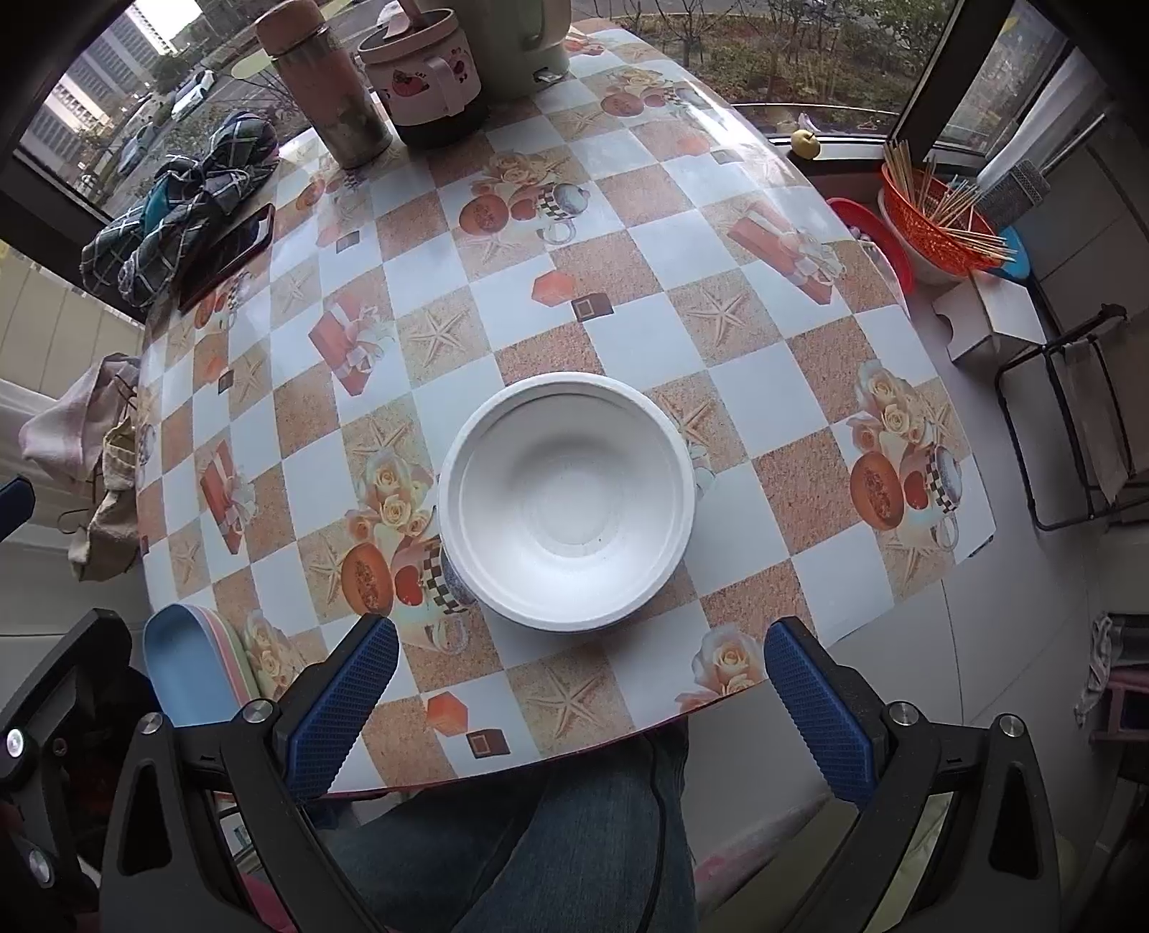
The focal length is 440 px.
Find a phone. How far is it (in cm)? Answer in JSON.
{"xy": [241, 244], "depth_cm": 32.9}
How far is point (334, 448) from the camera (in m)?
0.286
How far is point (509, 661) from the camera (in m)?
0.254
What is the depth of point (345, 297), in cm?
30.6
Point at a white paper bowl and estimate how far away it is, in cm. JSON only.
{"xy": [568, 481], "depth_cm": 26.5}
